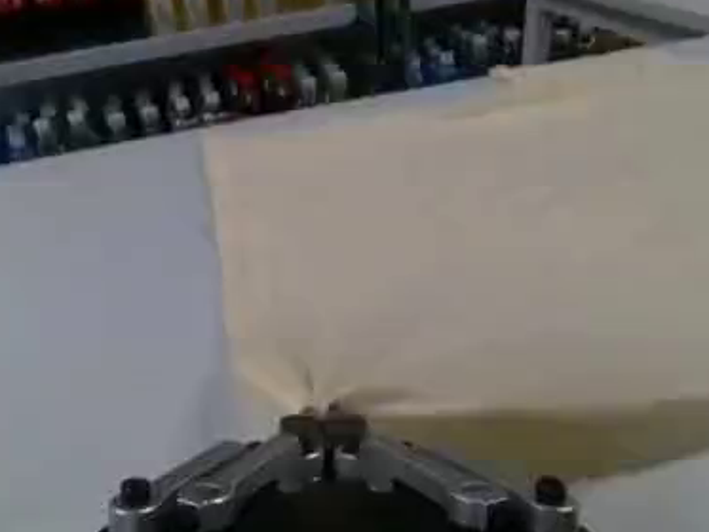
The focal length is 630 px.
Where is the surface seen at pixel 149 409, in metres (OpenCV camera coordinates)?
(-0.106, 0.074, 0.313)

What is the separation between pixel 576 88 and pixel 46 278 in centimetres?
52.9

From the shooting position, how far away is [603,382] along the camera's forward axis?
0.32 metres

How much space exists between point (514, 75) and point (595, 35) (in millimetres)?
978

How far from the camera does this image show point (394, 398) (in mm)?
313

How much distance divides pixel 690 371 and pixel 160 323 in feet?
0.94

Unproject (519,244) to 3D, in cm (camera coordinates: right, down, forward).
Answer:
(10.7, -1.4, 42.7)

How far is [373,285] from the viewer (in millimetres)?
393

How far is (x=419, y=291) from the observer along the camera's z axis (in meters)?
0.39

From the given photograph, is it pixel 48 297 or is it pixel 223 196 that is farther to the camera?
pixel 223 196

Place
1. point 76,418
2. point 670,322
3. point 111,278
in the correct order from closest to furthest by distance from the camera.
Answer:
point 76,418, point 670,322, point 111,278

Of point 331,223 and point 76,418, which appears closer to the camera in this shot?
point 76,418

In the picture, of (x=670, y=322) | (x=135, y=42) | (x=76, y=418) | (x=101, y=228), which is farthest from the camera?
(x=135, y=42)

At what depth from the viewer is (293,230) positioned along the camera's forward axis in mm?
456

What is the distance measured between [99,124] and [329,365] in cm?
119.3

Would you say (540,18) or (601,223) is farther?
(540,18)

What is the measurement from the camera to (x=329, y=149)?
0.56 metres

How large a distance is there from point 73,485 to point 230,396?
0.282 ft

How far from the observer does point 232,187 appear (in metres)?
0.52

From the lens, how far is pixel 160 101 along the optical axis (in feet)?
4.59

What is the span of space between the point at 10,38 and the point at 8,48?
2.3 centimetres

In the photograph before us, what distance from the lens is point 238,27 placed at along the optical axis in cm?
127.7

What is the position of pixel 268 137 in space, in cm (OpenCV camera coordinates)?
(-8.3, -12.2, 59.3)
